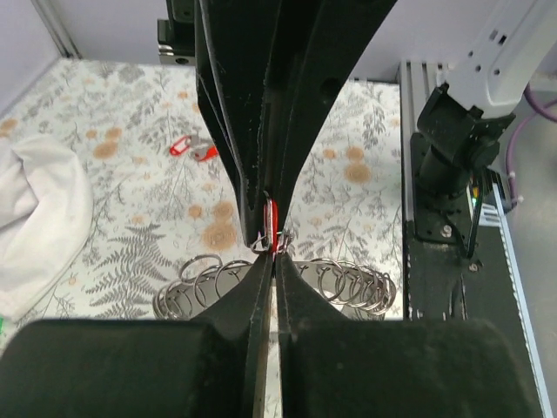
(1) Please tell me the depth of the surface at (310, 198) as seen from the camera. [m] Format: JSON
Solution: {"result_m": 0.477}
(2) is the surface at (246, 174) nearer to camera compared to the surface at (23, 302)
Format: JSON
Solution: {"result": true}
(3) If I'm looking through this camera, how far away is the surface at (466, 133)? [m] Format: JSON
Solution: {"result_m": 0.349}
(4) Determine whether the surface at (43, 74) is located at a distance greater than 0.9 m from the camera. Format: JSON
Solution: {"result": false}
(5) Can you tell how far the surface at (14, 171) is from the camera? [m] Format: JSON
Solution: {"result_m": 0.448}
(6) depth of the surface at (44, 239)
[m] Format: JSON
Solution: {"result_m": 0.431}
